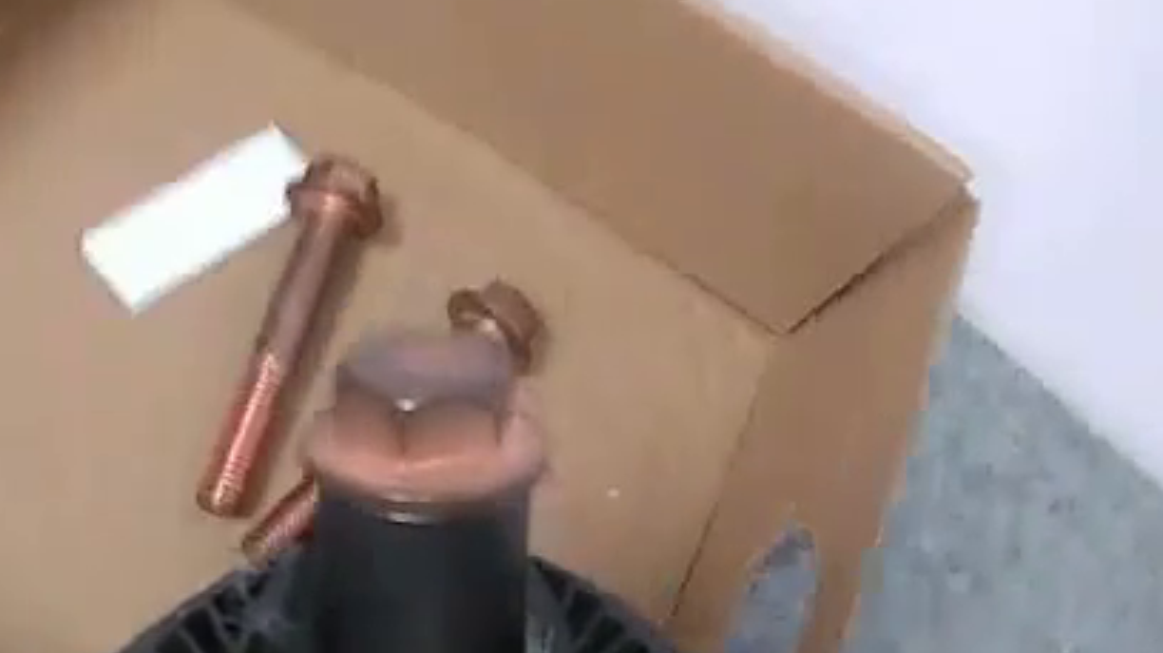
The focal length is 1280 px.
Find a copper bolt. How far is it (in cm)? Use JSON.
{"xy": [332, 201], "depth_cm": 25.3}
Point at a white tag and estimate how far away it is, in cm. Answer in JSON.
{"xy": [218, 206], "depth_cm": 26.1}
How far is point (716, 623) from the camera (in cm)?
24.1
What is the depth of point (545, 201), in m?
0.290
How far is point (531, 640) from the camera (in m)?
0.121
